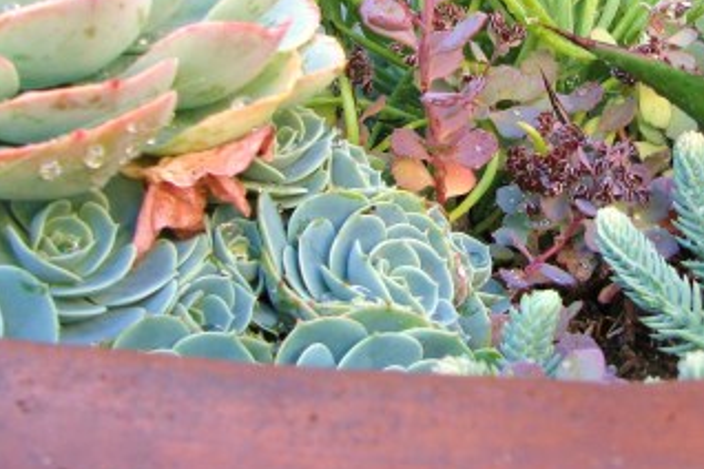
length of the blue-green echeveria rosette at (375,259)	7.5 centimeters.
